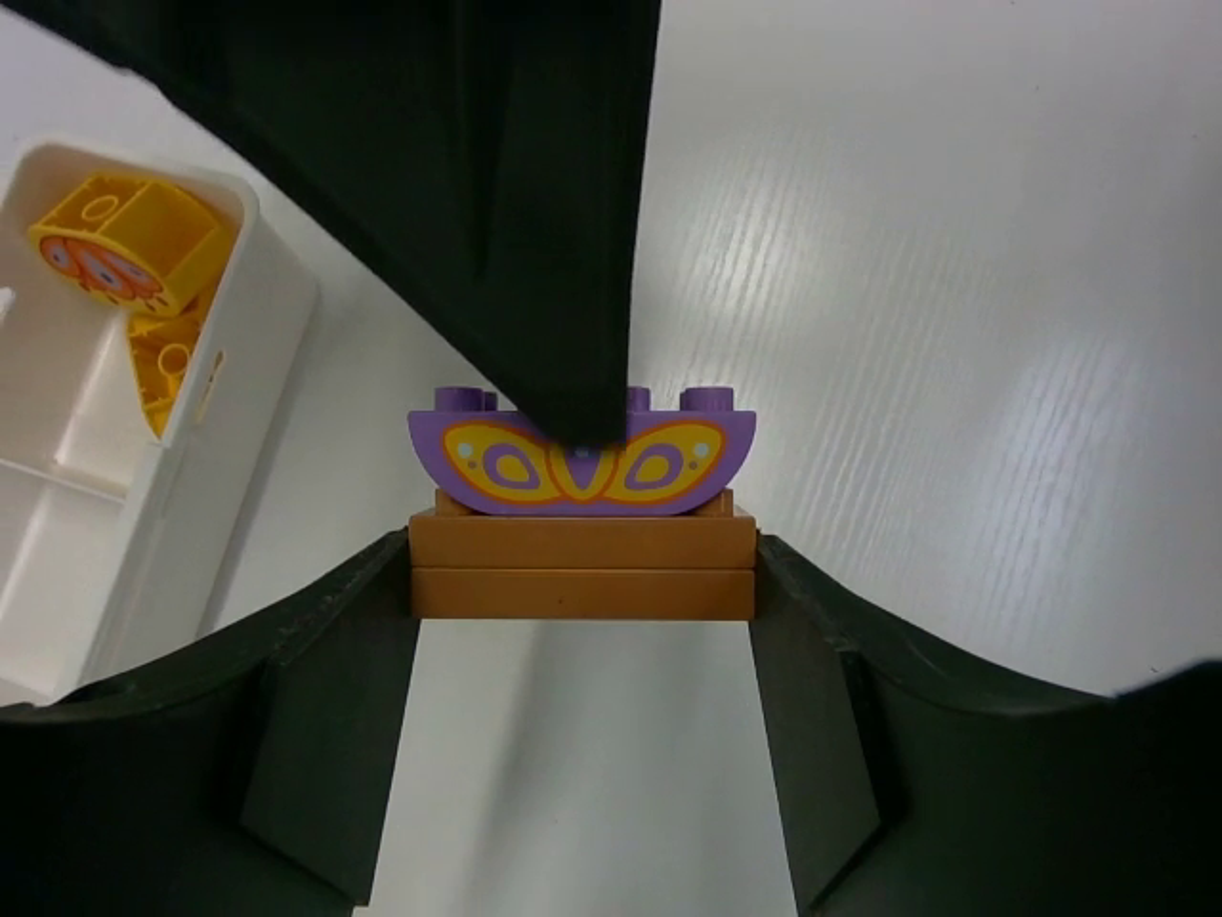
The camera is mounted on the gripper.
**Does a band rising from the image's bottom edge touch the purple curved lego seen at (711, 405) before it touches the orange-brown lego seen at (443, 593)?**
no

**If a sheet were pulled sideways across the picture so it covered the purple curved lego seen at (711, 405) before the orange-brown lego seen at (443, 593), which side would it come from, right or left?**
right

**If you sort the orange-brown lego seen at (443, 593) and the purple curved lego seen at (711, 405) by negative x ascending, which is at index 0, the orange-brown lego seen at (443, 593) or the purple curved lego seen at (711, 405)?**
the purple curved lego

